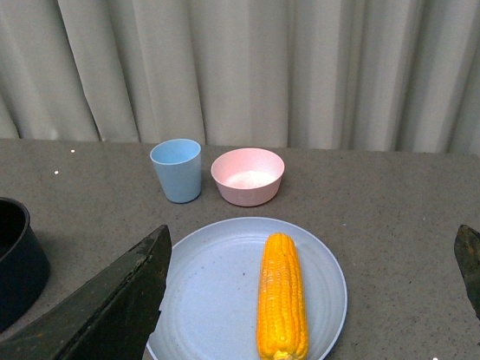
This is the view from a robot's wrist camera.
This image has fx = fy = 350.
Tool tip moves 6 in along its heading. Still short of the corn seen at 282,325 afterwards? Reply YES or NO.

NO.

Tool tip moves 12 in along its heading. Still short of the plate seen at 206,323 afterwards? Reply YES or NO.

NO.

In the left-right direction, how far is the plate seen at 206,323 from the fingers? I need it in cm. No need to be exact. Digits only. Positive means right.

-9

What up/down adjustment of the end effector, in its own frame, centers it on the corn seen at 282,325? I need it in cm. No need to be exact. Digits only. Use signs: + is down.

23

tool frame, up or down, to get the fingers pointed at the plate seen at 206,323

down

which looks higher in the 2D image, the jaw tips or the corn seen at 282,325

The jaw tips.

